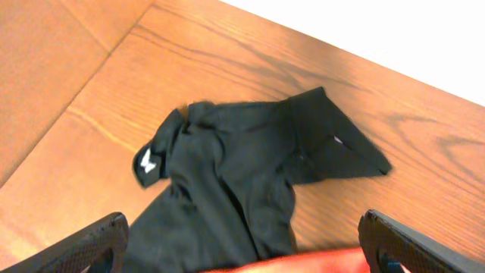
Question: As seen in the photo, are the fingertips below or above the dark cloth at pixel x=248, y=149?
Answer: Below.

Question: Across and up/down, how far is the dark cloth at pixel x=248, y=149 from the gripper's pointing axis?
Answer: Right by 0.007 m and down by 0.115 m.

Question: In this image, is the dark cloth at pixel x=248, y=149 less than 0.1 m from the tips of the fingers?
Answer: No.

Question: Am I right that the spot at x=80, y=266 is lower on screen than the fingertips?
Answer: Yes.

